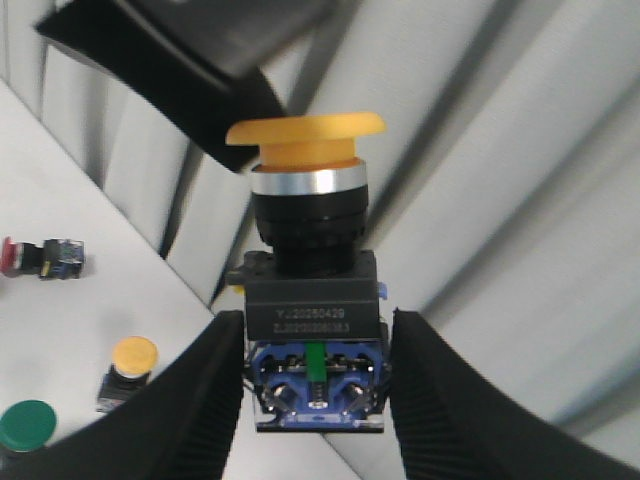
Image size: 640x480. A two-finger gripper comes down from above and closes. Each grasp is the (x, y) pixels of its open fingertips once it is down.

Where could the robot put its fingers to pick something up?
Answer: [[96, 360], [159, 381]]

